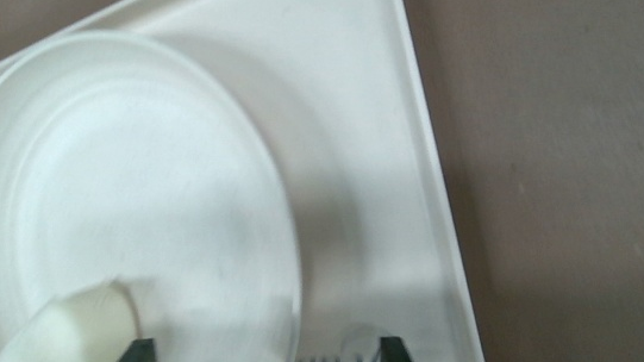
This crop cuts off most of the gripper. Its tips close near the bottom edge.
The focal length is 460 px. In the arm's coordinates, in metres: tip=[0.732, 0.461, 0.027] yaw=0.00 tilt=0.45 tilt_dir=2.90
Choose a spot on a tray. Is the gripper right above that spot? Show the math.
Tray: at (291, 16)
Going straight down, the gripper lands at: (288, 338)
Gap right in the image ~ 0.004 m
Gap up in the image ~ 0.123 m
Image right, in the arm's axes = (cos(yaw), sin(yaw)) = (cos(0.00), sin(0.00)) = (1.000, 0.000)
Image up, in the arm's axes = (-sin(yaw), cos(yaw)) = (0.000, 1.000)
Move = gap right * image right + gap up * image up = 0.004 * (1.000, 0.000) + 0.123 * (0.000, 1.000) = (0.004, 0.123) m
Goal = tip + move = (0.732, 0.461) + (0.004, 0.123) = (0.736, 0.584) m
Length of the move = sqrt(0.004**2 + 0.123**2) = 0.123 m
Lined up (within 0.02 m)? 0.123 >= 0.02, so no
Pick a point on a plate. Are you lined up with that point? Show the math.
Plate: at (66, 210)
Going straight down, the gripper lands at: (288, 338)
Gap right in the image ~ -0.122 m
Gap up in the image ~ 0.047 m
Image right, in the arm's axes = (cos(yaw), sin(yaw)) = (cos(0.00), sin(0.00)) = (1.000, 0.000)
Image up, in the arm's axes = (-sin(yaw), cos(yaw)) = (0.000, 1.000)
Move = gap right * image right + gap up * image up = -0.122 * (1.000, 0.000) + 0.047 * (0.000, 1.000) = (-0.122, 0.047) m
Goal = tip + move = (0.732, 0.461) + (-0.122, 0.047) = (0.610, 0.508) m
Length of the move = sqrt((-0.122)**2 + 0.047**2) = 0.131 m
Lined up (within 0.02 m)? 0.131 >= 0.02, so no
